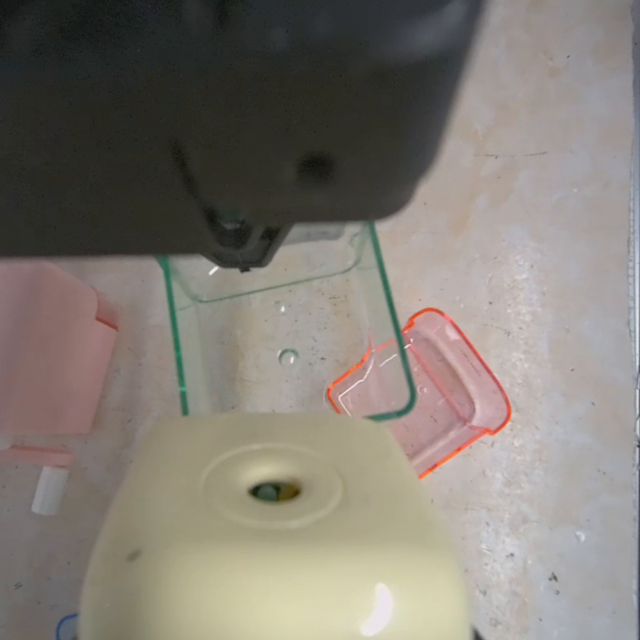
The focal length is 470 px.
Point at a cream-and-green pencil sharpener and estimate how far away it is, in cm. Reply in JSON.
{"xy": [272, 546], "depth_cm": 5.7}
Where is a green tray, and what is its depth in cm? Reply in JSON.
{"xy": [272, 330], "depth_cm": 22.9}
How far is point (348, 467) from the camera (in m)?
0.072
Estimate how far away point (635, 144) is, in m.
0.235
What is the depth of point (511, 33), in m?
0.251
